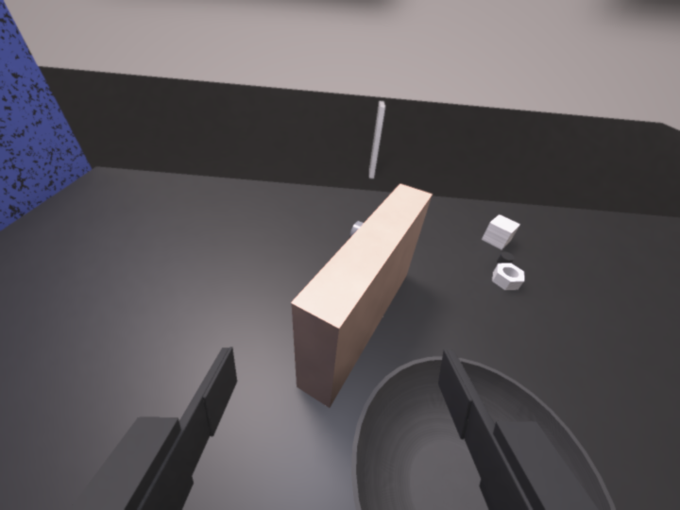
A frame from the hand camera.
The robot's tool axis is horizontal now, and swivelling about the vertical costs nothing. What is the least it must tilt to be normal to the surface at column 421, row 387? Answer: 35°
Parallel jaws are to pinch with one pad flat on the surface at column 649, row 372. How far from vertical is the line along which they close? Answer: 0°
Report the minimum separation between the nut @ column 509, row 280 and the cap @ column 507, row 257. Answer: 10 mm
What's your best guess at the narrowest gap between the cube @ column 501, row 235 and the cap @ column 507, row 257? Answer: 24 mm
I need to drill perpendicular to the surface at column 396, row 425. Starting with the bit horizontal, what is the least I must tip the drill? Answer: 49°
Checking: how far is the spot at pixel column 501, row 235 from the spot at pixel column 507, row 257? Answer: 41 mm
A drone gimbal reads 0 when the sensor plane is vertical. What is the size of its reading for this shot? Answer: 42°
